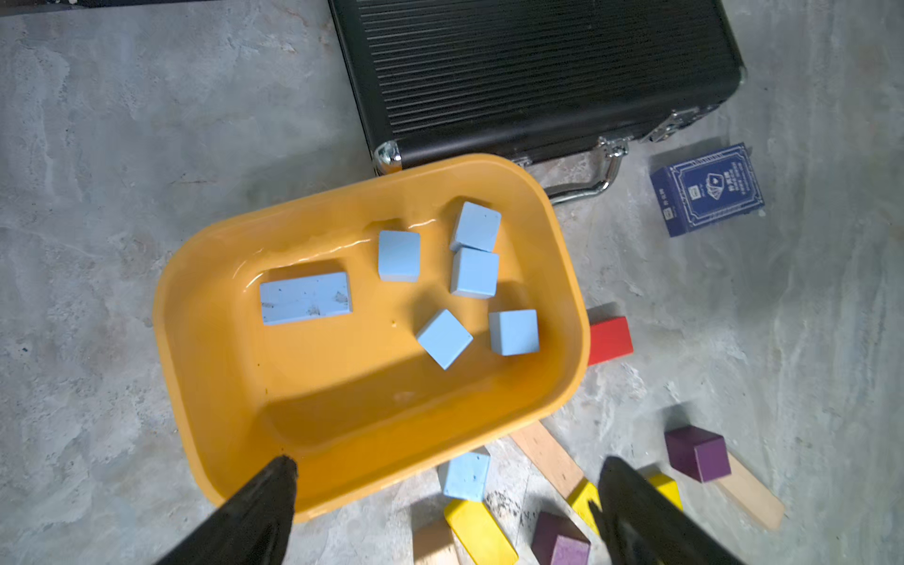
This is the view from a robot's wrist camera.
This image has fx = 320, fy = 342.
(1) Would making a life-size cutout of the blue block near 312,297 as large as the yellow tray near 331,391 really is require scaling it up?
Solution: yes
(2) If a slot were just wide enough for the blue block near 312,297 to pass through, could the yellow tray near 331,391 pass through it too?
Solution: no
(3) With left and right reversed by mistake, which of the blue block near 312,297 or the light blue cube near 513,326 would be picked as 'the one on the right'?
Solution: the blue block
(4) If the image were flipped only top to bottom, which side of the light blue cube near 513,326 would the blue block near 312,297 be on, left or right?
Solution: left
